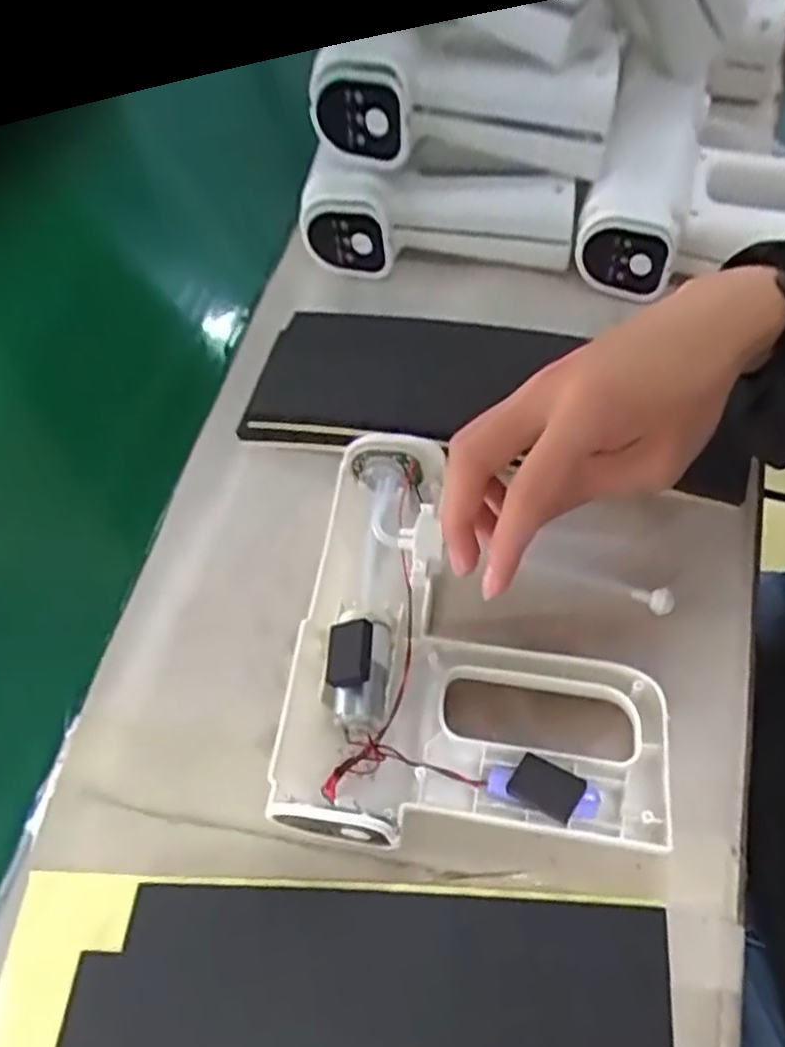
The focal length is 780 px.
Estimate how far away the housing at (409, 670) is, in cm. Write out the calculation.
Edges: (396, 435), (396, 850)
Physical size ≈ 20.9 cm
Size in the image = 850 − 435 = 415 px
Depth = focal length × physical size ÷ size in the image = 780 × 20.9 ÷ 415 = 39.3 cm
